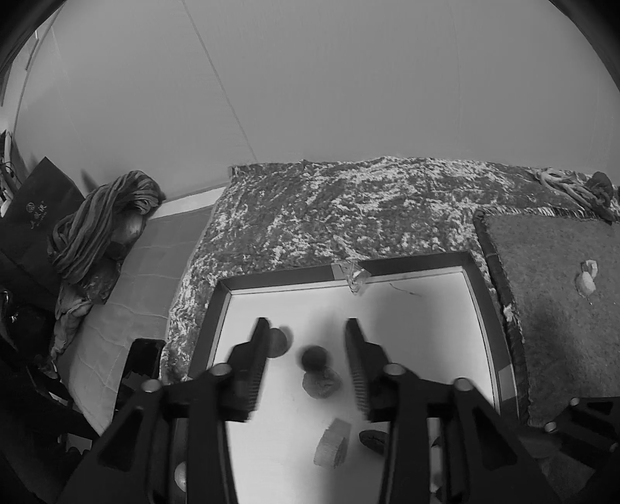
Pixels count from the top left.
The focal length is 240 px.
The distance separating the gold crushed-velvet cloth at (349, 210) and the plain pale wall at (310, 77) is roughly 0.200 meters.
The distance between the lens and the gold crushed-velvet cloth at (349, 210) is 0.284 meters.
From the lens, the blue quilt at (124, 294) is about 0.336 meters away.
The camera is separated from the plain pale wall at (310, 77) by 0.258 meters.
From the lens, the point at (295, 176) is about 0.358 meters away.
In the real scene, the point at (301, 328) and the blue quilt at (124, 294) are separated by 0.348 meters, point to point.
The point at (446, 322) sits 0.173 meters from the camera.
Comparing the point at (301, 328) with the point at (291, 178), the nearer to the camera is the point at (301, 328).
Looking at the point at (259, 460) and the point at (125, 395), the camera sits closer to the point at (259, 460).
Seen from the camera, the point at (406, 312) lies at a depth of 0.192 meters.
